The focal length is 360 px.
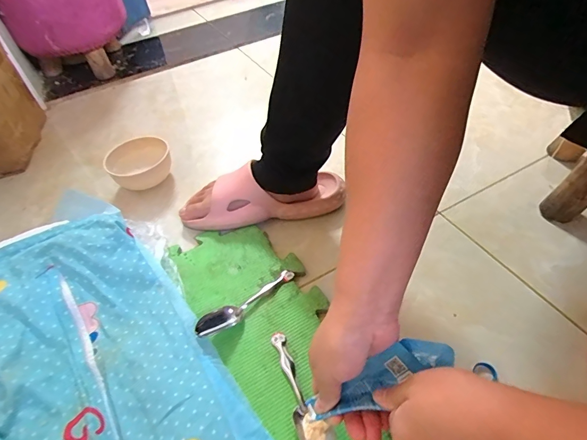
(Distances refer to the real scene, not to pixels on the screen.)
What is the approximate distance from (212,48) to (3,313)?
87.3 centimetres

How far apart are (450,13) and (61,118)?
0.926m

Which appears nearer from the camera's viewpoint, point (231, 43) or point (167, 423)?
point (167, 423)

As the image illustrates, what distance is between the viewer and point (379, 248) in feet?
0.909

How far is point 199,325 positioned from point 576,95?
1.503 ft

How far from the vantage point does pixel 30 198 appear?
2.227 feet

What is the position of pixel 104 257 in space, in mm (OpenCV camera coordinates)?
(-241, 49, 464)

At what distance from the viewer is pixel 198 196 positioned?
1.912 feet

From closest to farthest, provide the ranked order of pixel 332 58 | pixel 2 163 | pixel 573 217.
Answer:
pixel 332 58 → pixel 573 217 → pixel 2 163

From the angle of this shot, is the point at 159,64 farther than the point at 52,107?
Yes

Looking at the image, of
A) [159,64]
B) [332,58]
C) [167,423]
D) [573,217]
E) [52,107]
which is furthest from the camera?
[159,64]

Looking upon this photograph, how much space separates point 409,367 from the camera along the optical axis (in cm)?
29.9

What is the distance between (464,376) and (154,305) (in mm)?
350

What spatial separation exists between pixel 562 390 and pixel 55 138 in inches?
37.79

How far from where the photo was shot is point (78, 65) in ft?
3.364

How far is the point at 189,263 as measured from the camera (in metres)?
0.518

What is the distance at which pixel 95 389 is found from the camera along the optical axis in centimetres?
38.2

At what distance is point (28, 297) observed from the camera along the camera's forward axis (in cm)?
42.7

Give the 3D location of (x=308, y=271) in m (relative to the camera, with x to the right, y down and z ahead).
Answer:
(0.020, 0.071, 0.505)

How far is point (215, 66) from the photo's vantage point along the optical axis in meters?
0.998

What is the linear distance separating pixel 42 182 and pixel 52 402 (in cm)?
47.5

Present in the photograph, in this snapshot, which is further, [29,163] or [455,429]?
[29,163]

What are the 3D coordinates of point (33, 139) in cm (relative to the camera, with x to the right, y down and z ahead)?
(-55.1, -17.1, 77.2)
